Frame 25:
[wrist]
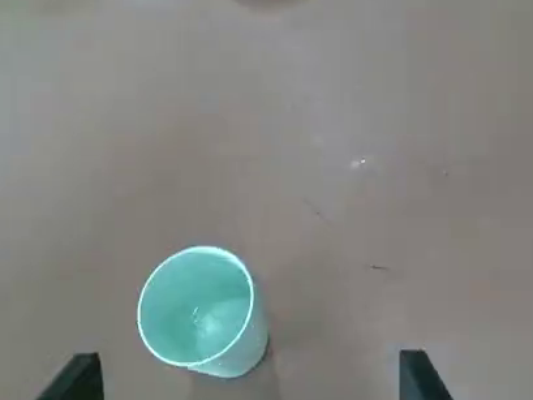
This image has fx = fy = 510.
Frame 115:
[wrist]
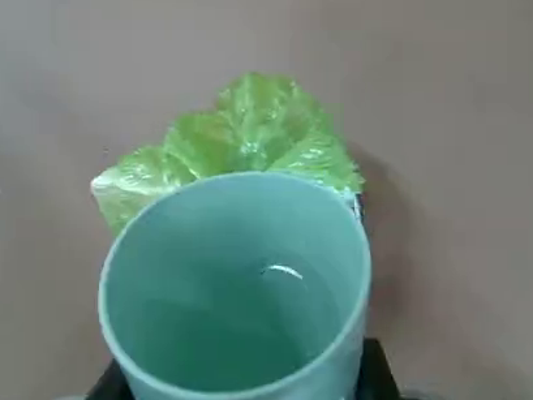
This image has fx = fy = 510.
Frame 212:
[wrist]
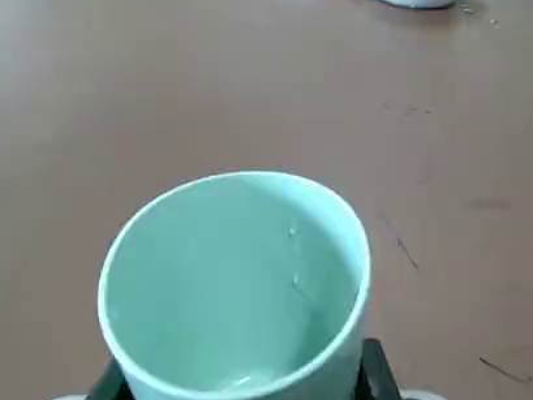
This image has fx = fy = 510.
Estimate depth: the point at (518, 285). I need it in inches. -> 9.1
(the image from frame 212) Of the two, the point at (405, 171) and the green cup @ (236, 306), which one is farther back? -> point at (405, 171)
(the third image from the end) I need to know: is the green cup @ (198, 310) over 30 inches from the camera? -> no
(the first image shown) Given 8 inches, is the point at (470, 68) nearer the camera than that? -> no
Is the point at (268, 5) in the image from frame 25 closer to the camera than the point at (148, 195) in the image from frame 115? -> no
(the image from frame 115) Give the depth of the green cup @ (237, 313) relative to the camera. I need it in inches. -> 7.0
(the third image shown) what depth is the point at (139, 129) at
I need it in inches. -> 12.5
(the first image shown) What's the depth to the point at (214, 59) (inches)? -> 21.9
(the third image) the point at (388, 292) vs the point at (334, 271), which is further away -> point at (388, 292)
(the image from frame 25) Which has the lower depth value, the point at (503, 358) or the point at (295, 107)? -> point at (503, 358)
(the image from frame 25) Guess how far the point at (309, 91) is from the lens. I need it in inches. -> 19.6
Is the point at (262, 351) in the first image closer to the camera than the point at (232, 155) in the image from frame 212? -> no
